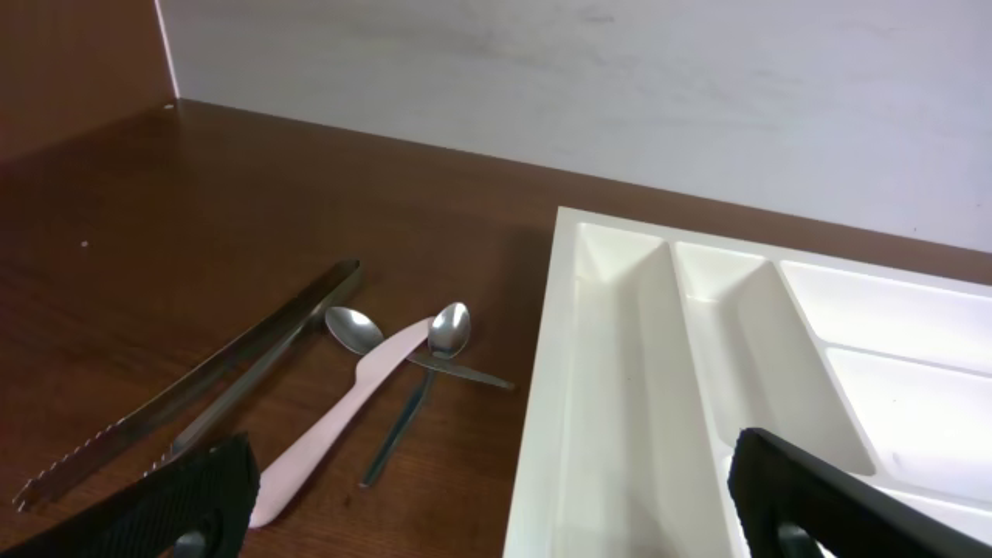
Suppose a haze effect is added that grows stronger toward the bottom of the picture; which of the spoon at (450,330) or the pink knife at (284,478) looks hazier? -> the pink knife
Turn the photo upside down with a half-turn. Is the pink knife at (284,478) then to the right or left of the spoon at (450,330)? -> right
Split the photo with one vertical cut so the pink knife at (284,478) and the spoon at (450,330) land in different parts: is the spoon at (450,330) in the right or left part? -> right
